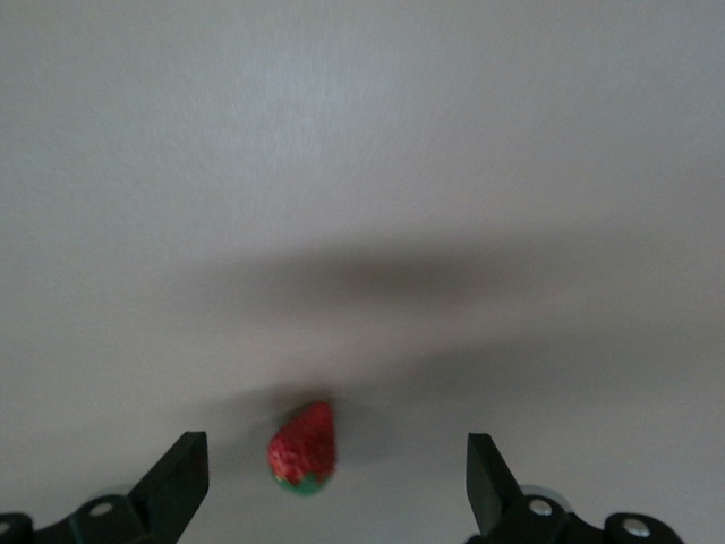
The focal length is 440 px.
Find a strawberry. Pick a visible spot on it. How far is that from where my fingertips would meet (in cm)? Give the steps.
Where the fingertips would meet: pixel (338, 443), depth: about 16.4 cm
Strawberry: pixel (300, 452), depth: about 17.9 cm
Forward = object depth - fingertip depth = 17.9 - 16.4 = 1.5 cm
Right of the fingertips: about -1.6 cm
Down from the fingertips: about 1.0 cm
Total distance = sqrt(forward^2 + right^2 + down^2) = sqrt(1.5^2 + (-1.6)^2 + 1.0^2) = 2.4 cm
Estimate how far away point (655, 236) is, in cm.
19.7
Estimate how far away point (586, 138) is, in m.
0.187
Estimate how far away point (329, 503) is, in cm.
21.8
